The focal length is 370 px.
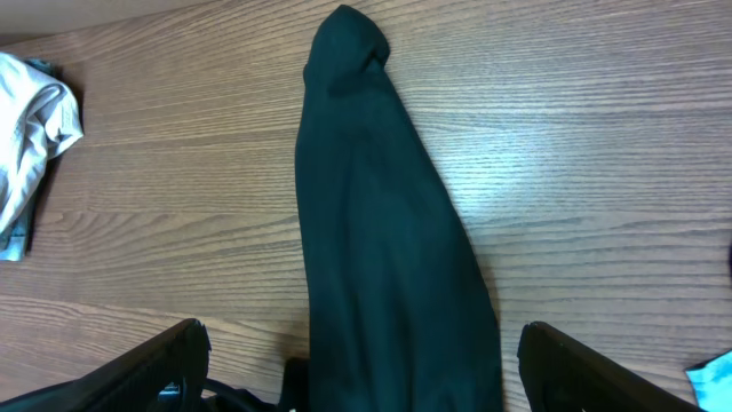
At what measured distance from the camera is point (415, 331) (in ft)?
1.14

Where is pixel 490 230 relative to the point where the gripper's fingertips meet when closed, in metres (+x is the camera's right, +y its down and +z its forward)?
(0.116, -0.011, 0.243)

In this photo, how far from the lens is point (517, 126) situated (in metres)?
0.33

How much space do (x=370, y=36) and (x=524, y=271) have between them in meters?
0.27

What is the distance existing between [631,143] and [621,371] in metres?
0.31

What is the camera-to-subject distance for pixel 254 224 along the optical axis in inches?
16.35

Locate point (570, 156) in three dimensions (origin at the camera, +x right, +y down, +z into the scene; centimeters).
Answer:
(17.9, -4.2, 31.9)

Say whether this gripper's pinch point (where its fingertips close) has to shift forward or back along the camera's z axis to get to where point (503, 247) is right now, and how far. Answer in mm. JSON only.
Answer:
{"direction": "forward", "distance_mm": 239}

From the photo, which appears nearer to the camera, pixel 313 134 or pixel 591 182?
pixel 591 182

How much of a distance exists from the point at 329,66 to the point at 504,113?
0.577 ft

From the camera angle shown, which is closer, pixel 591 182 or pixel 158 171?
pixel 591 182

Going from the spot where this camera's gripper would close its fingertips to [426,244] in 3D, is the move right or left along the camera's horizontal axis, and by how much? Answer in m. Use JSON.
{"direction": "right", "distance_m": 0.060}

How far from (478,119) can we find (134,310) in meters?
0.47

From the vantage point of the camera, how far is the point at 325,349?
0.37 meters

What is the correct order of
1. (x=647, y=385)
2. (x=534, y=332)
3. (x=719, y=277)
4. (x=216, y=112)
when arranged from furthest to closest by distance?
1. (x=216, y=112)
2. (x=719, y=277)
3. (x=534, y=332)
4. (x=647, y=385)

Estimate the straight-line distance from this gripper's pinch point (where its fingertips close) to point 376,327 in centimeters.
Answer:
27.9

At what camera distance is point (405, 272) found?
0.36m

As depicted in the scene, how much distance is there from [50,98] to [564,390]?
620 millimetres

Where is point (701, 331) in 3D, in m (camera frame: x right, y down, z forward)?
(0.265, 0.099, 0.287)

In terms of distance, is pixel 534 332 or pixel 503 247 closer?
pixel 534 332

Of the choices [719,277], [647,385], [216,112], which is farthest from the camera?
[216,112]

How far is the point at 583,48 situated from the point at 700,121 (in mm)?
106

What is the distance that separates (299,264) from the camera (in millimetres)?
397

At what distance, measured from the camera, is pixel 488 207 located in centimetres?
33.9

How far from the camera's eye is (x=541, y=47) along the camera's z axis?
1.077 ft

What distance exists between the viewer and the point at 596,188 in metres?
0.31

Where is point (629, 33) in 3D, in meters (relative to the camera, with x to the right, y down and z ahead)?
(0.223, -0.143, 0.307)
